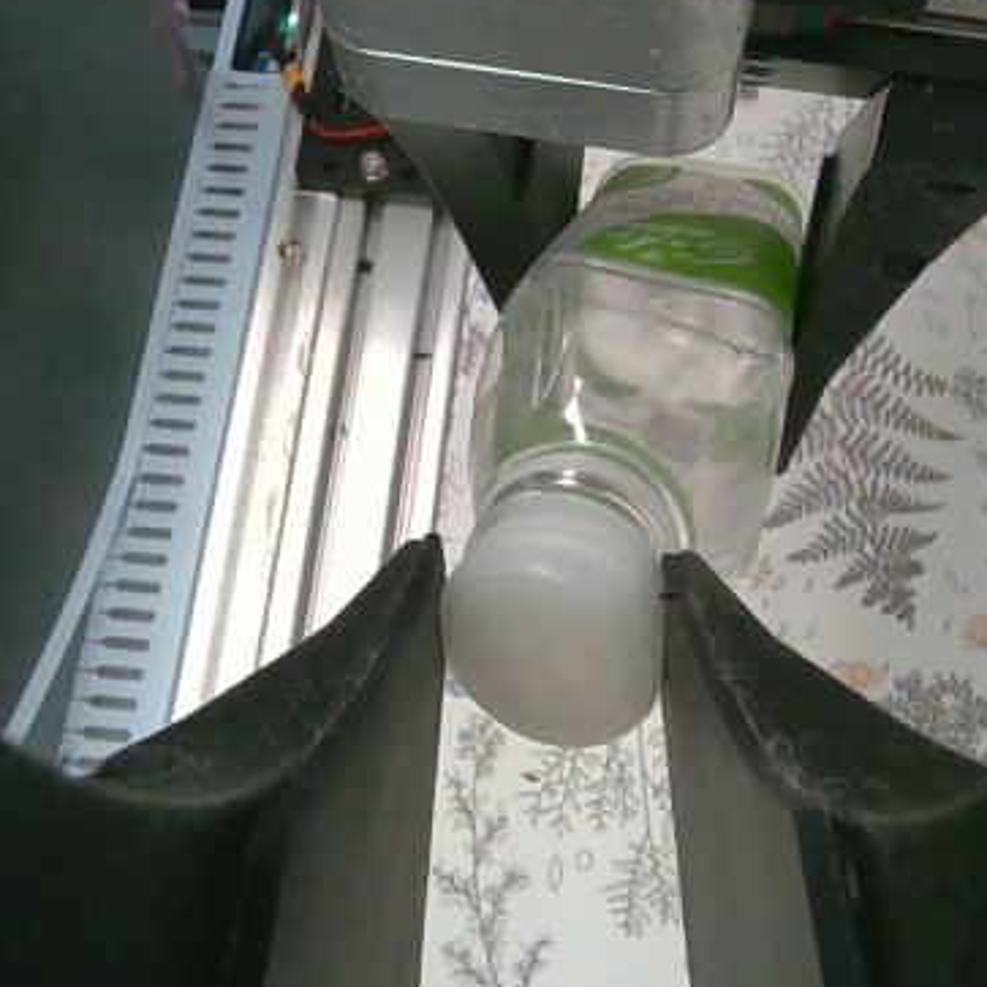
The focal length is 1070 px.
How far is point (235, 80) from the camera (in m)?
0.490
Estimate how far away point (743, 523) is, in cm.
18.6
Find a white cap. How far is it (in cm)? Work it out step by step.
Position in the image: (558, 645)
Opposite edges: (551, 490), (551, 746)
Size in pixels = 746 - 490 = 256 px
True size ≈ 3.5 cm
Distance = focal length · true size / size in pixels = 1070 · 3.5 / 256 = 14.6 cm
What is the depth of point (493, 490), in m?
0.162
